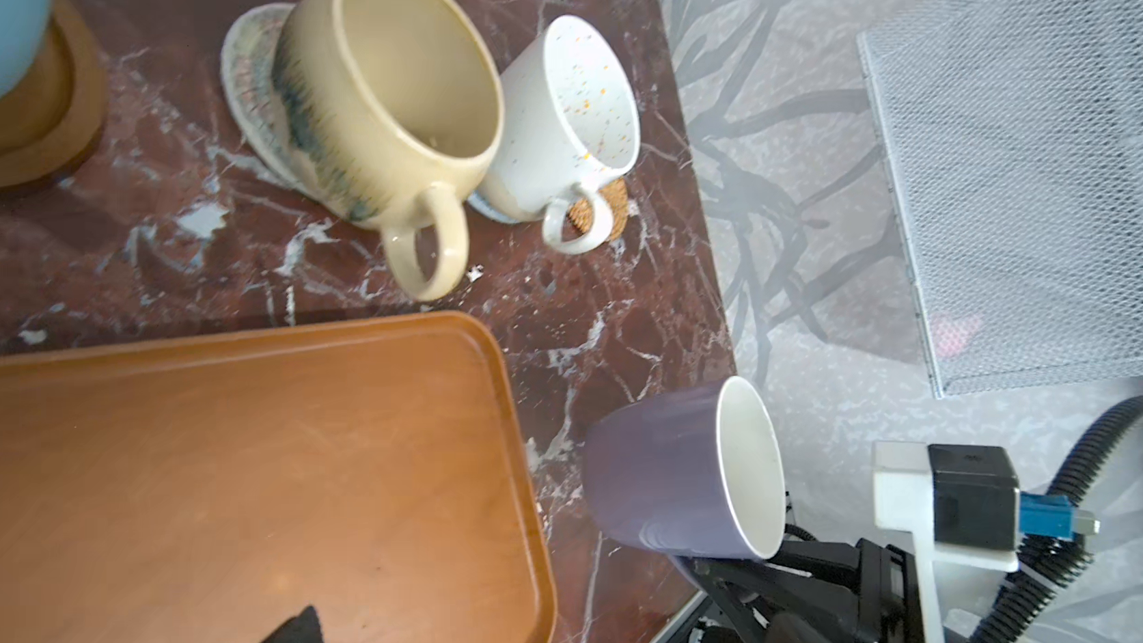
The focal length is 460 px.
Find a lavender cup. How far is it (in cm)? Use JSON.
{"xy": [682, 456], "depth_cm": 22.6}
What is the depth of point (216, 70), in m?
0.23
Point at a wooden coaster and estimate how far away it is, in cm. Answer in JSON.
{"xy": [31, 134], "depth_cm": 17.6}
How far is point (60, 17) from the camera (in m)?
0.19
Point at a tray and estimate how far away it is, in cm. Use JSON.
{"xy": [136, 499], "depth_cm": 18.6}
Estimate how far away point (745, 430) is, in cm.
27.5
